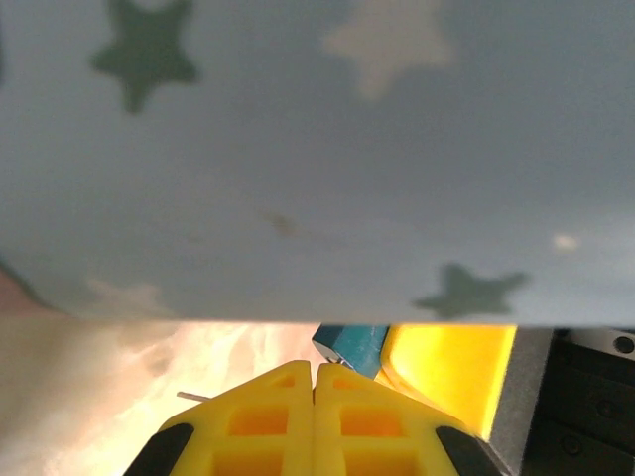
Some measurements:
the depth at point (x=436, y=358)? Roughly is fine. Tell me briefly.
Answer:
Close to 4 inches.
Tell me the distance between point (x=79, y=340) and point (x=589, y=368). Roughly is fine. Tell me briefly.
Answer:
Best guess: 6 inches.
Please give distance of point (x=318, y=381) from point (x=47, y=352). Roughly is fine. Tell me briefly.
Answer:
About 2 inches apart.
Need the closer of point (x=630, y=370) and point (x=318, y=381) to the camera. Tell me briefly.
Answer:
Should be point (x=318, y=381).
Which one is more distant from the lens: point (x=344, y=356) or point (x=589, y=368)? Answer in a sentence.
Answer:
Point (x=589, y=368) is farther.
